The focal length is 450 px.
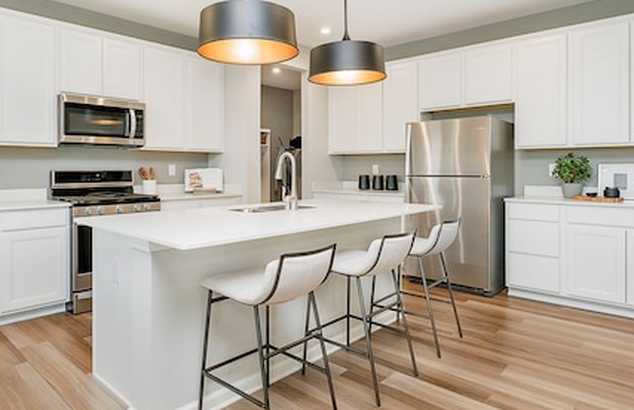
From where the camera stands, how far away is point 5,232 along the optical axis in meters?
3.20

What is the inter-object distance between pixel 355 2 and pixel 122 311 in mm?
3255

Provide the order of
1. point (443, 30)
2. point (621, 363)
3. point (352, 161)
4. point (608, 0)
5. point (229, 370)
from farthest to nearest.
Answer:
1. point (352, 161)
2. point (443, 30)
3. point (608, 0)
4. point (621, 363)
5. point (229, 370)

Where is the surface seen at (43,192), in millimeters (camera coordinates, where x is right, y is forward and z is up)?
(-2445, 3863, 114)

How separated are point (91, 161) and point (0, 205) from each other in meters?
0.97

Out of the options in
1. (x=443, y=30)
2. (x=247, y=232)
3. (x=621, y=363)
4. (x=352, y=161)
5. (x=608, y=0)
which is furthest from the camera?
(x=352, y=161)

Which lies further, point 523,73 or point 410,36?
point 410,36

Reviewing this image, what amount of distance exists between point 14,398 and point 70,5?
10.9 feet

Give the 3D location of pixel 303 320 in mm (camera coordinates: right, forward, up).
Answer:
(-88, 2764, -685)

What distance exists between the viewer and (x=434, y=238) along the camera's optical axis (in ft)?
9.87

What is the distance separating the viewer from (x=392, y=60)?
17.9ft

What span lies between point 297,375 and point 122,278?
1.14 meters

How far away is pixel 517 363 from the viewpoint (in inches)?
113

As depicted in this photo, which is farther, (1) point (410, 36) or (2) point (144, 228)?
(1) point (410, 36)

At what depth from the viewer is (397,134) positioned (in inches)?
203

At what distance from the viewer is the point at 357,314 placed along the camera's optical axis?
327 centimetres

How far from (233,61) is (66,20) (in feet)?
7.86

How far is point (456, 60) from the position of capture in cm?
465

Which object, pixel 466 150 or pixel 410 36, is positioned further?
pixel 410 36

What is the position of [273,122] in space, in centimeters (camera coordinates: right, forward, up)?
(-79, 799, 151)

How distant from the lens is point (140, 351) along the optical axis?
2.04 metres

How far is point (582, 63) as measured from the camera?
3.94 metres

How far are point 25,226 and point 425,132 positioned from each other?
3.64 metres
